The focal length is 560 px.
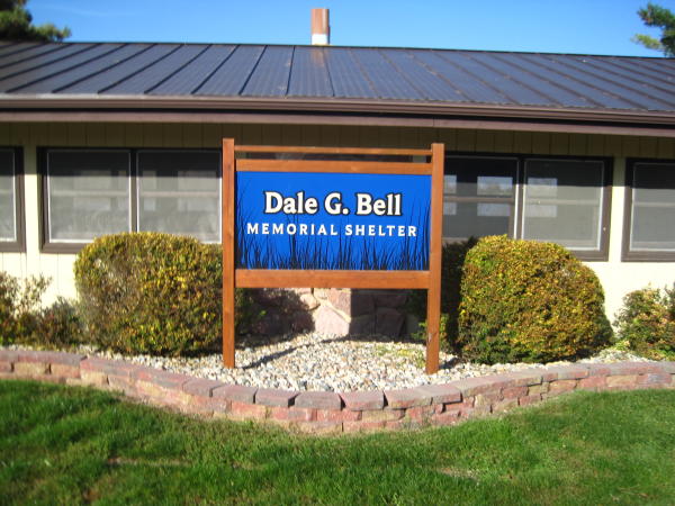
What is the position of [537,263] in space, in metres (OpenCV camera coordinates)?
(1.87, 0.10, 5.20)

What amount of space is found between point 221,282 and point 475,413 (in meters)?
2.62

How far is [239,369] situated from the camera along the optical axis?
4.98 m

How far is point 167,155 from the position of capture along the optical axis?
21.8 feet

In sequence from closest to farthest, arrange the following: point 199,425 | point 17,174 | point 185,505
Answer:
point 185,505
point 199,425
point 17,174

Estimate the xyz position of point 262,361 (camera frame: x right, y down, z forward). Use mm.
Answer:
(-712, 1034, 5301)

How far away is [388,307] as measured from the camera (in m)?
6.75

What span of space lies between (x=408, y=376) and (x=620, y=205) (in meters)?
3.88

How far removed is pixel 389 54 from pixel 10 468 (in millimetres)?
7956

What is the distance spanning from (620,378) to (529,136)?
3077 mm

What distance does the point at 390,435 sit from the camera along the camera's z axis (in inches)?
156

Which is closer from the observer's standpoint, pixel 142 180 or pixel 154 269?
pixel 154 269

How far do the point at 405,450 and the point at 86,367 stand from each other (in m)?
2.73

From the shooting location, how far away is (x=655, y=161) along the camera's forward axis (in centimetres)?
691

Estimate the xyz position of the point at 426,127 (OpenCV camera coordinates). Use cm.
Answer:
(103, -144, 639)

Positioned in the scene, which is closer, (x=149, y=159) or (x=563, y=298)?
(x=563, y=298)

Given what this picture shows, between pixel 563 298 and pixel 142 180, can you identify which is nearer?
pixel 563 298

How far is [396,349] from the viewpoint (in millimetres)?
5938

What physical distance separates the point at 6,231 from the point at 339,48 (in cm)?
586

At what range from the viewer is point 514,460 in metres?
3.58

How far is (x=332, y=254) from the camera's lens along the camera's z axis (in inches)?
193

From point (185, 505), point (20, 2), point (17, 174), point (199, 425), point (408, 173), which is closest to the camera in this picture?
point (185, 505)

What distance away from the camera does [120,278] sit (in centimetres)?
517
